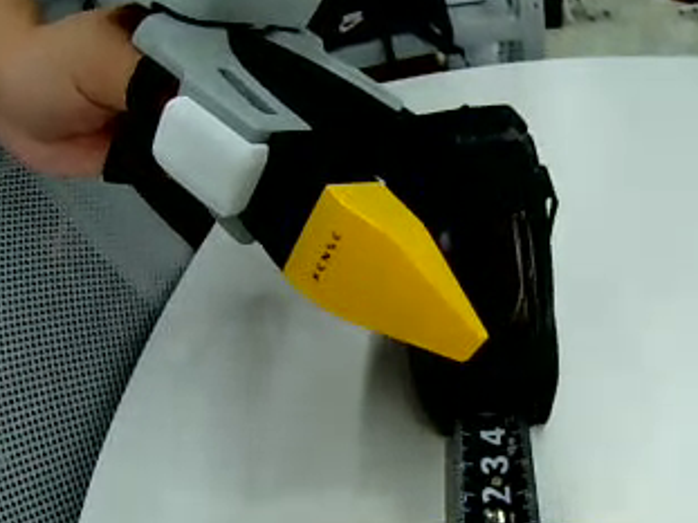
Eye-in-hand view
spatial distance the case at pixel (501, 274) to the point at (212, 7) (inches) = 4.7
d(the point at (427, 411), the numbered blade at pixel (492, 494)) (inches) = 2.1
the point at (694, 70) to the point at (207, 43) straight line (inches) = 18.4
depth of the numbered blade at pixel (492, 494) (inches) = 4.4
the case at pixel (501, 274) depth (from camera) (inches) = 5.1
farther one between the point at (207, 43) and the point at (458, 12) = point at (458, 12)
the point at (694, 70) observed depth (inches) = 14.3
